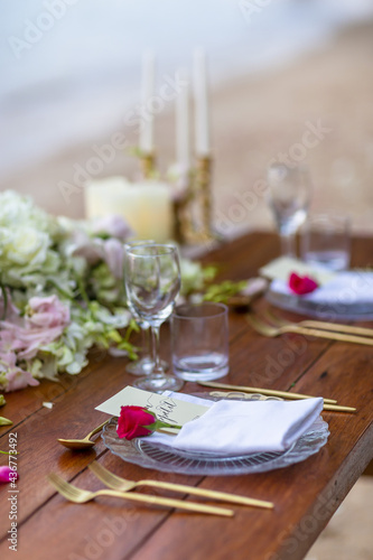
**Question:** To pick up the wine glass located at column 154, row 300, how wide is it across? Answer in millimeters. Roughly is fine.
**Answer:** 63 mm

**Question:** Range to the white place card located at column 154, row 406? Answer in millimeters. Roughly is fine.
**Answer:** 1234 mm

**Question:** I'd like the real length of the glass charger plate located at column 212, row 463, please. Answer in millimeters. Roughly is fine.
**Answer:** 241 mm

